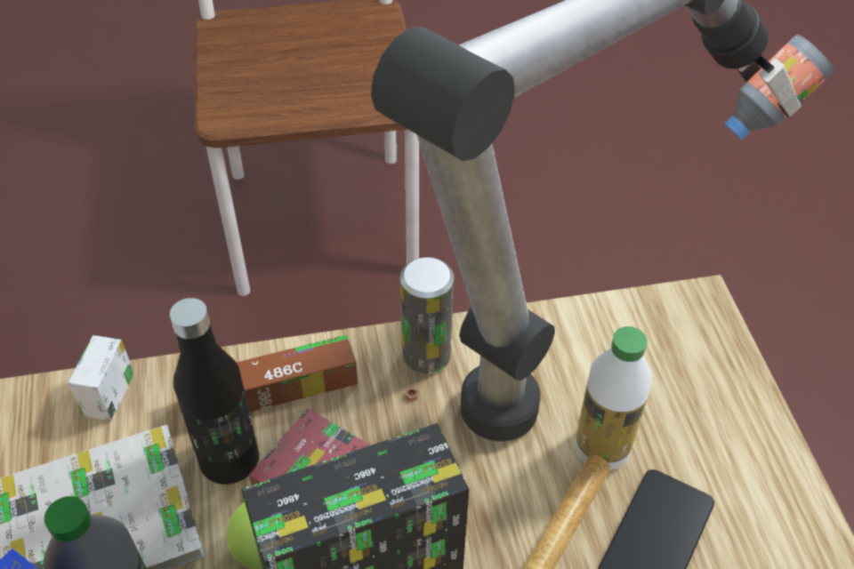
the box at pixel column 101, row 378 or the bottle at pixel column 764, row 102 farther away: the bottle
pixel column 26, row 59 or pixel column 64, row 494 farther away: pixel column 26, row 59
pixel column 503, row 476 or pixel column 519, row 100 farther away: pixel column 519, row 100
